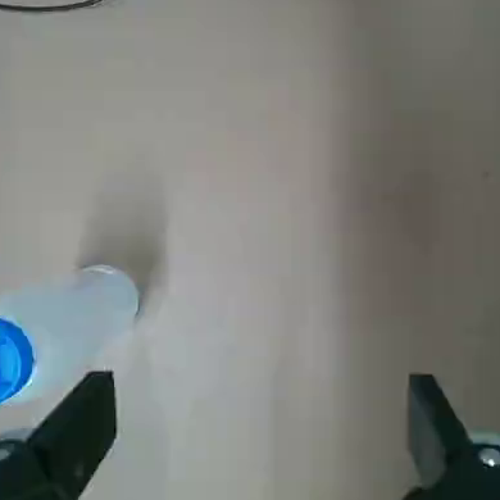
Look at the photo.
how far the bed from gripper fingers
I can't tell, because I don't see any bed.
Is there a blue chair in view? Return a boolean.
False
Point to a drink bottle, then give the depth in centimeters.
column 33, row 335, 37.7cm
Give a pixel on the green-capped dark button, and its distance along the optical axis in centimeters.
I can't find the green-capped dark button in this picture.
